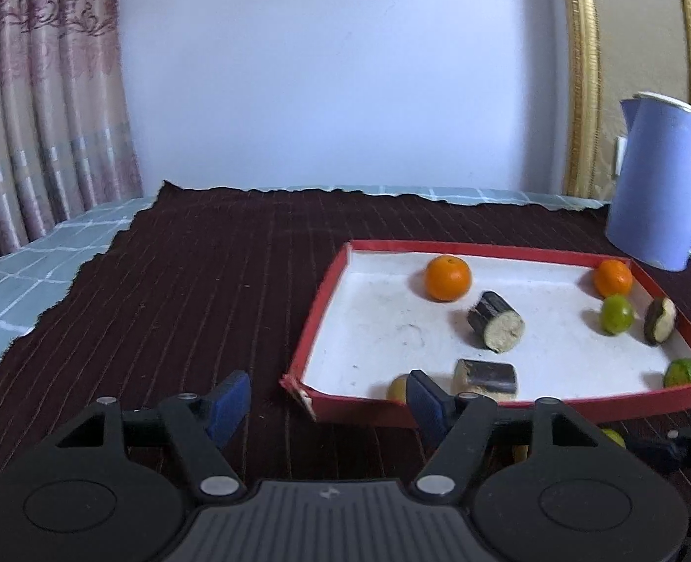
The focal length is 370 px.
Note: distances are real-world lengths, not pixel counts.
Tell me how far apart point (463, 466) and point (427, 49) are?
86.8cm

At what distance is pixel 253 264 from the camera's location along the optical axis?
381 mm

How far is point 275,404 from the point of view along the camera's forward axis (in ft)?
0.711

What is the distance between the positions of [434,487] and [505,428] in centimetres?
3.7

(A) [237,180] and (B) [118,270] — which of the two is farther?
(A) [237,180]

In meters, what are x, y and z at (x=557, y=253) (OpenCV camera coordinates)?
(0.208, -0.028, 0.317)

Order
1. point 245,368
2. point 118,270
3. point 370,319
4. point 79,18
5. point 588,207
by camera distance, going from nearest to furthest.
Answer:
point 245,368 → point 370,319 → point 118,270 → point 588,207 → point 79,18

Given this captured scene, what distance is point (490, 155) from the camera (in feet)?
2.612

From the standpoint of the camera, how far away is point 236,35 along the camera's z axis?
75.5cm

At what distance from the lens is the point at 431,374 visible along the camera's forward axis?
0.777 feet

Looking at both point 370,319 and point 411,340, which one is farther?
point 370,319

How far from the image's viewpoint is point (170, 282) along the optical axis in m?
0.354

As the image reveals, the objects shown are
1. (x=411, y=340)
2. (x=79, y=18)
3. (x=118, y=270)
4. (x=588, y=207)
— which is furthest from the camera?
(x=79, y=18)

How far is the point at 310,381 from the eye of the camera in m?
0.214

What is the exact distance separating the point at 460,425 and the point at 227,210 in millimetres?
531

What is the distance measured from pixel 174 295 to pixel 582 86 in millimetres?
816

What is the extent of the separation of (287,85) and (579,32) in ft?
2.268

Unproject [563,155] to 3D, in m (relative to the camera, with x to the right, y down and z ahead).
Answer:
(0.486, -0.280, 0.682)

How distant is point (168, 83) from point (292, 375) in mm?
1006

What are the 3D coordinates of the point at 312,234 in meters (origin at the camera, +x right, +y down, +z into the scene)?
(-0.040, -0.057, 0.445)

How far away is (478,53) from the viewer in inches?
26.83

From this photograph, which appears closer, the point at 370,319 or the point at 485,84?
the point at 370,319

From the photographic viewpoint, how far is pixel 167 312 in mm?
307
